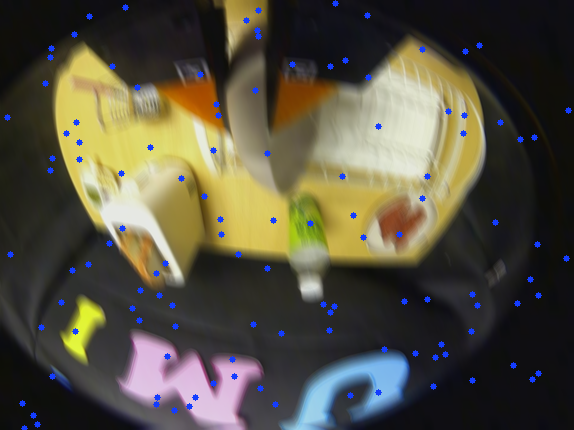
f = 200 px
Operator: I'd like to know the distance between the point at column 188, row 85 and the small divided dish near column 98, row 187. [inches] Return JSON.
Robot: {"estimate_in": 18.0}
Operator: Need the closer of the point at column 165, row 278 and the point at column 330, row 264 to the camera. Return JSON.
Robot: {"estimate": "point at column 165, row 278"}
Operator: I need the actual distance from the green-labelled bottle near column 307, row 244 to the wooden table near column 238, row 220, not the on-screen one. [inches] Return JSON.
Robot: {"estimate_in": 7.8}
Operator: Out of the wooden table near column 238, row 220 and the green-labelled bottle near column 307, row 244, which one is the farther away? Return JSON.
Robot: {"estimate": "wooden table"}
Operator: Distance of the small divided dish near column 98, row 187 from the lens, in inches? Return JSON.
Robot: {"estimate_in": 11.7}
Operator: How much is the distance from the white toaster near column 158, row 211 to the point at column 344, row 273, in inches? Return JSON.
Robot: {"estimate_in": 19.7}
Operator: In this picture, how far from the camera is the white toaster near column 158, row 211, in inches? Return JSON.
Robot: {"estimate_in": 8.7}
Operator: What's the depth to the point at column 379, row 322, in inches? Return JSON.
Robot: {"estimate_in": 15.5}
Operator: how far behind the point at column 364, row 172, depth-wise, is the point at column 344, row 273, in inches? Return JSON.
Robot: {"estimate_in": 8.1}
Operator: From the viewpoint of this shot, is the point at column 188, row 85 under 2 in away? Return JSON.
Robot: {"estimate": false}
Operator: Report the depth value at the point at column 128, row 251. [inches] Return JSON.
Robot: {"estimate_in": 8.2}
